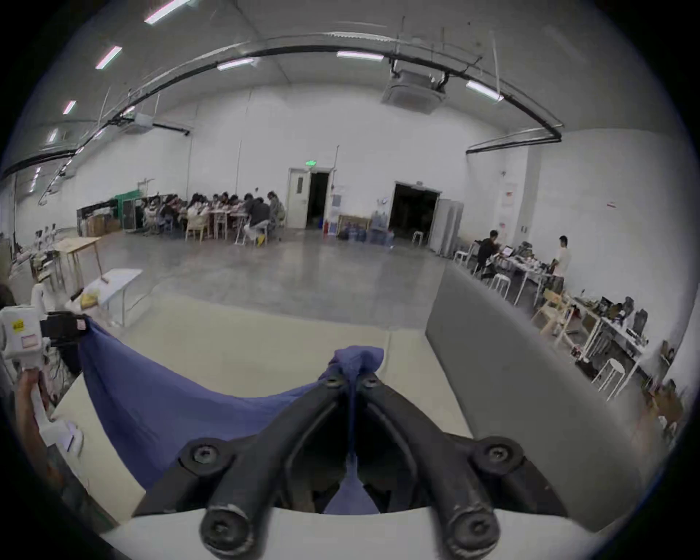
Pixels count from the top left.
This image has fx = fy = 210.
excess range of point 244,183 relative to point 429,288 (centimetres) ... 253
which nearer point 332,332 vs point 208,254 ... point 332,332
real distance point 499,210 to point 244,183 (centimetres) ... 925
Euclidean distance point 208,254 to point 425,144 (centimetres) ... 705
range to point 499,210 (centimetres) ... 609
depth reading for point 425,144 (centimetres) ... 567
point 521,191 observed depth (centimetres) ... 491
